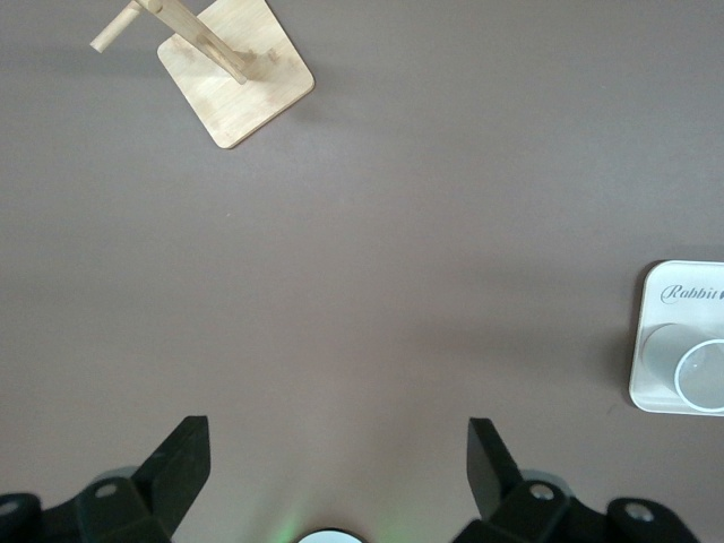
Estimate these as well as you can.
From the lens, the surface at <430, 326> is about 635mm away.
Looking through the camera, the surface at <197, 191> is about 624mm away.
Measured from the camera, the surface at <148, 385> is 680mm away.
